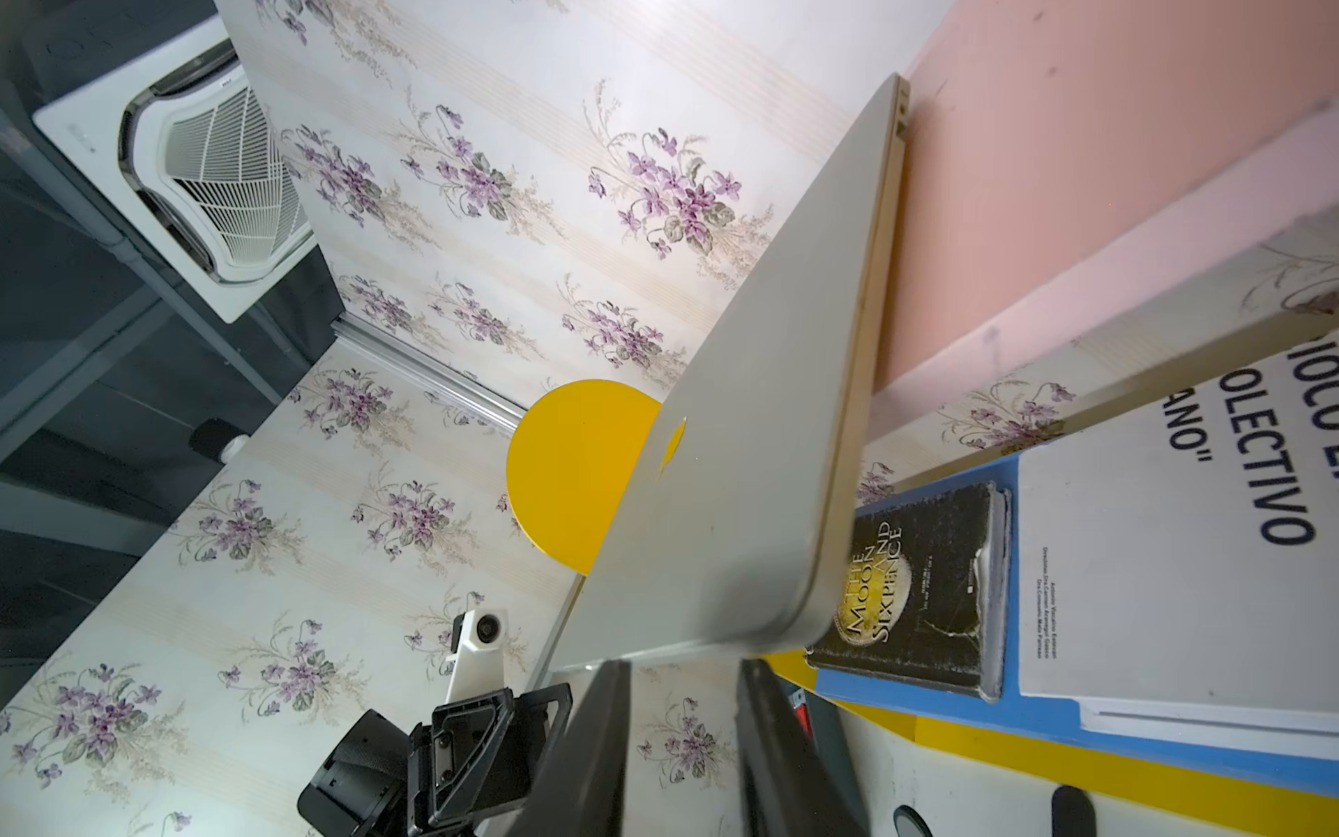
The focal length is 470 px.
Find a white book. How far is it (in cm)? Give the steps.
Pixel: (1178, 510)
Opposite edges: (1178, 393), (1178, 703)
Span in pixels = 703 - 393 = 310 px
Actual span ≈ 15.2 cm
Distance from the camera = focal length · actual span / span in pixels = 470 · 15.2 / 310 = 23.0 cm
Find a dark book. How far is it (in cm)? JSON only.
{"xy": [918, 623], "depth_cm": 38.6}
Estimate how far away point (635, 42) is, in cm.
32.5
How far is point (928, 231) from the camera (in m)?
0.122
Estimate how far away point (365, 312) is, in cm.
77.4
